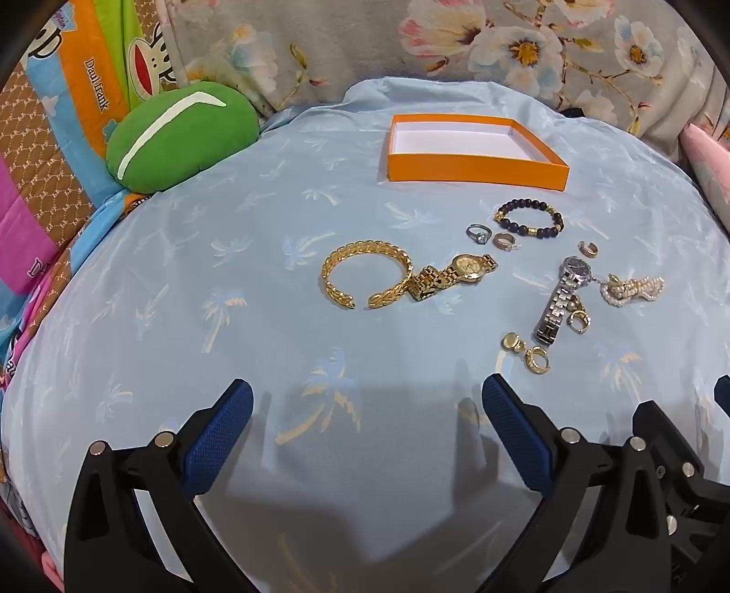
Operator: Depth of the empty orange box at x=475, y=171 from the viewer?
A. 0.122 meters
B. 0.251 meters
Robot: B
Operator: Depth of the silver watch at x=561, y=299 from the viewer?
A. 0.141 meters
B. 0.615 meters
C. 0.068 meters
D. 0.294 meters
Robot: A
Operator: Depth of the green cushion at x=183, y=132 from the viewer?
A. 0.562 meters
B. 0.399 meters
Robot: B
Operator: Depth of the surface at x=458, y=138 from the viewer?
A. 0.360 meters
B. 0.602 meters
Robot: A
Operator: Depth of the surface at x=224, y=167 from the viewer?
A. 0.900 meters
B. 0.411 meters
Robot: B
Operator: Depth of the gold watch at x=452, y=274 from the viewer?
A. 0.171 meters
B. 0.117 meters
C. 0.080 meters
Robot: A
